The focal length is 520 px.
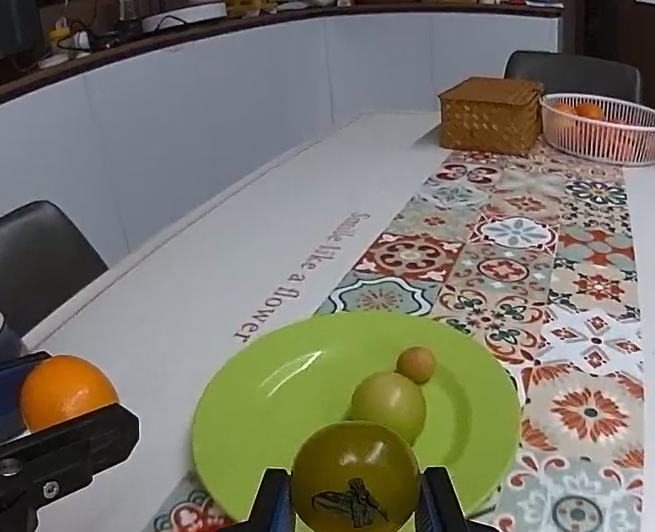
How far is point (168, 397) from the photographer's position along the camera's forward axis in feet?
1.28

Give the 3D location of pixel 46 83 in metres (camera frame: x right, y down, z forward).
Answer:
(-0.598, -0.412, 0.954)

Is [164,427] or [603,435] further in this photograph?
[164,427]

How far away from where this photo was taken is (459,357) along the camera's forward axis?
1.204ft

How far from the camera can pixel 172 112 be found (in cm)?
130.4

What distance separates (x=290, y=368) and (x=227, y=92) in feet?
4.21

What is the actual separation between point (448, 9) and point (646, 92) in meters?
0.95

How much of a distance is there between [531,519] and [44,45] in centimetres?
157.4

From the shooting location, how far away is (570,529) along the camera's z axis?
24.6 centimetres

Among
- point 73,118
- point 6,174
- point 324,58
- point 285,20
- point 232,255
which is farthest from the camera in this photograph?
point 324,58

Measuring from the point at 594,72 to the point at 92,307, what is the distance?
1230 millimetres

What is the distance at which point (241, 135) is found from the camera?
157.7cm

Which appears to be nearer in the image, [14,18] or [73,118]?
[73,118]

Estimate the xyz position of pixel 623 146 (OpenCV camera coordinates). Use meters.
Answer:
(0.482, -0.215, 0.748)

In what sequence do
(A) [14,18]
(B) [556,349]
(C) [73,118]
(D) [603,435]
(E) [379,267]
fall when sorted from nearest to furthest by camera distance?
(D) [603,435] < (B) [556,349] < (E) [379,267] < (C) [73,118] < (A) [14,18]

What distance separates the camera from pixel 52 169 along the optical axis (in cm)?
100.8

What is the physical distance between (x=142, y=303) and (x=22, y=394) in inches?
15.43

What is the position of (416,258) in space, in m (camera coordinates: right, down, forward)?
(0.093, -0.009, 0.541)

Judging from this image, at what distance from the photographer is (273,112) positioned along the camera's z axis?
67.44 inches

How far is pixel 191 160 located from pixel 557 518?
1.34 meters

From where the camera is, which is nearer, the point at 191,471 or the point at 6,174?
the point at 191,471

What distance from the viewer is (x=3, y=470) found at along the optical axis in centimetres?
10.0

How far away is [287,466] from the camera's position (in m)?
0.31
